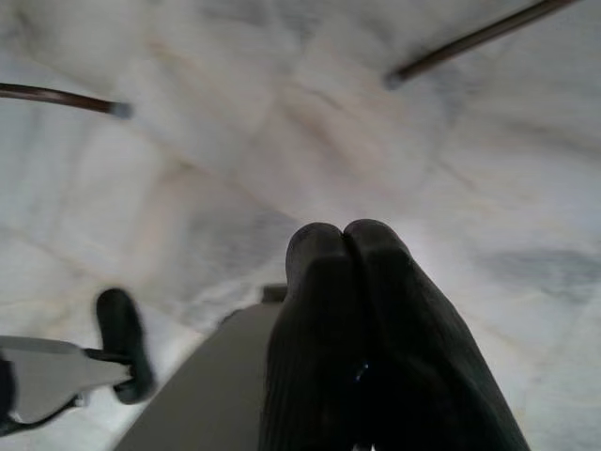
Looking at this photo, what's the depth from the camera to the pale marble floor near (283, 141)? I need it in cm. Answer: About 64.1 cm.
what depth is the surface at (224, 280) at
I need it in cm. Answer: About 64.1 cm.
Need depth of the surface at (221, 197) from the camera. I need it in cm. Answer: About 64.5 cm.
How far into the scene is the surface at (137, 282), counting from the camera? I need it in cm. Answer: About 65.1 cm.
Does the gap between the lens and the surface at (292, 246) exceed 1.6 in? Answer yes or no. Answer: Yes.
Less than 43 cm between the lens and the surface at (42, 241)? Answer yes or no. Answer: No.
